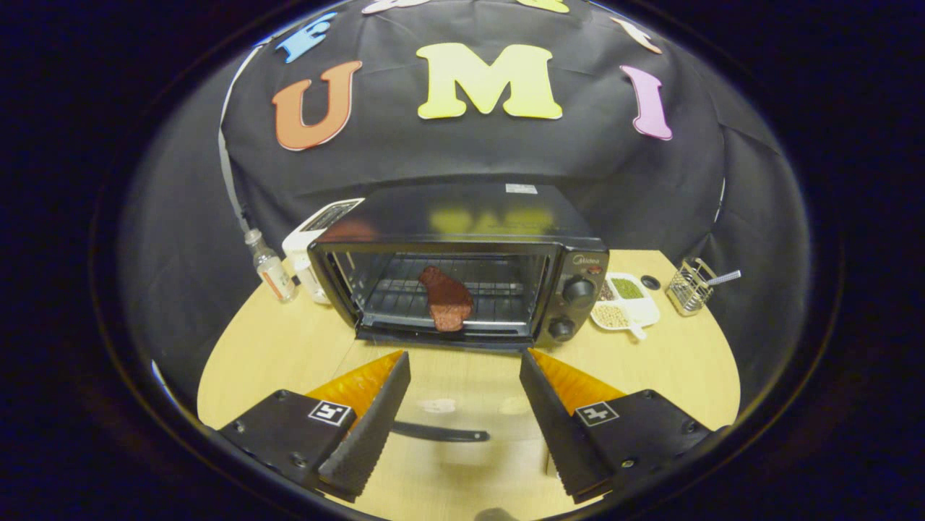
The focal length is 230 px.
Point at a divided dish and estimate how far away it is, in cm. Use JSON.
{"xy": [626, 302], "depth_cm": 36.2}
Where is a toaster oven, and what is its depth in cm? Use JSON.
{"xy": [463, 268], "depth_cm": 43.4}
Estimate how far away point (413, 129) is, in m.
0.477
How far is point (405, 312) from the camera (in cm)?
33.9
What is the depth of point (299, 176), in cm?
50.1
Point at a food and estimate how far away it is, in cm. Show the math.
Position in the image: (446, 298)
Edges: (427, 303), (469, 290)
Apparent span = sqrt((469 - 427)^2 + (303 - 290)^2) = 44 px
True span ≈ 6.1 cm
Distance = focal length * true span / apparent span = 230 * 6.1 / 44 = 31.9 cm
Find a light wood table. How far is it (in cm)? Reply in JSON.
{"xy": [289, 354], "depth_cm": 28.2}
